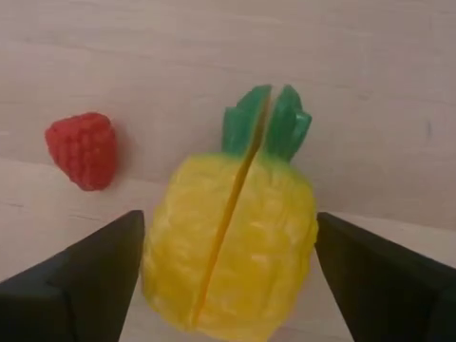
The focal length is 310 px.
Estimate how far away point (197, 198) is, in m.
0.086
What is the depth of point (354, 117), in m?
0.114
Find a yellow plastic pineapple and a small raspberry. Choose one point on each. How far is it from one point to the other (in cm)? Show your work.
Yellow plastic pineapple: at (230, 242), depth: about 8.1 cm
Small raspberry: at (83, 149), depth: about 10.5 cm
Gap across the image: about 5.5 cm
Depth gap = 10.5 - 8.1 = 2.4 cm
Straight-line distance = sqrt(gap across the image^2 + depth gap^2) = sqrt(5.5^2 + 2.4^2) = 6.0 cm
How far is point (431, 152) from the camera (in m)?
0.112
